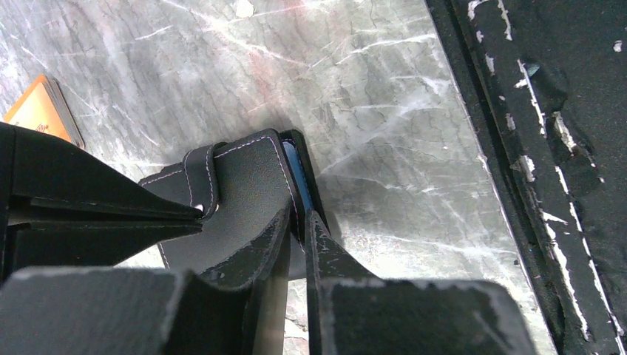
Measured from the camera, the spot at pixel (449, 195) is 132 millimetres away.
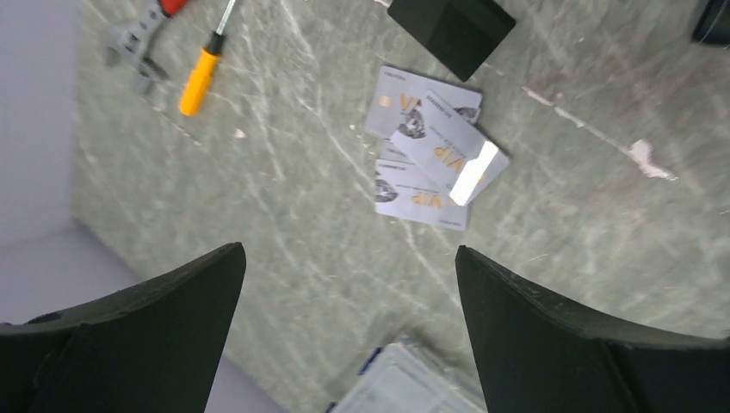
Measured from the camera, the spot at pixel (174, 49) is 400 millimetres away.
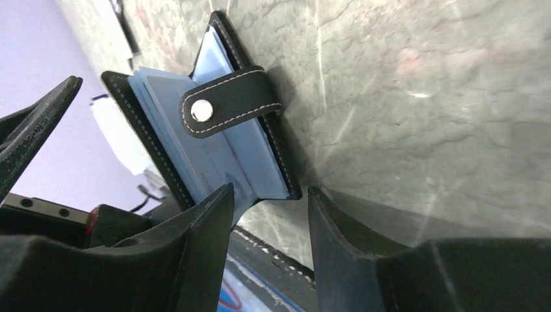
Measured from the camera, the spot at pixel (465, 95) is 73 millimetres away.
